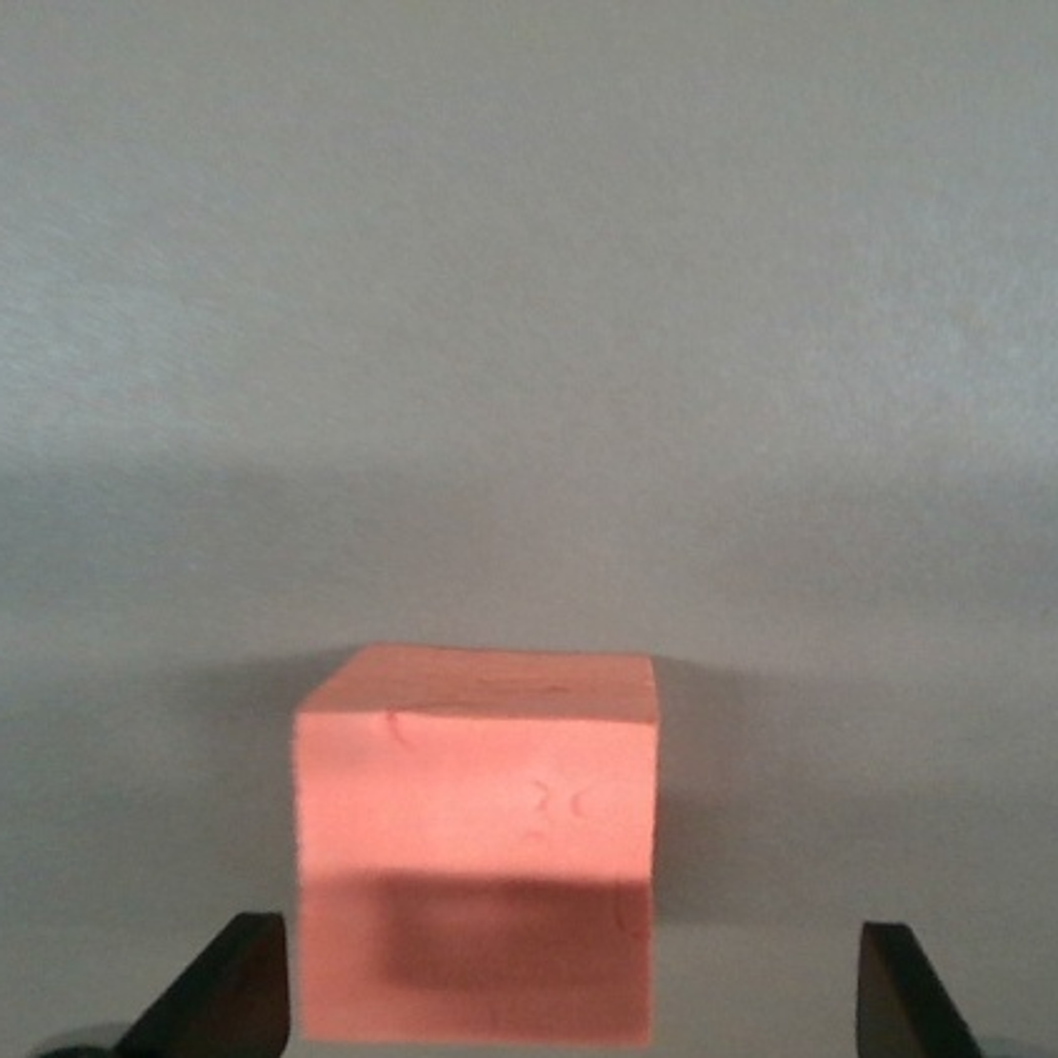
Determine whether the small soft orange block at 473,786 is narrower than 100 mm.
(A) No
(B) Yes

(B)

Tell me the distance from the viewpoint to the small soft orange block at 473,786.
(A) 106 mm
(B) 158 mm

(B)

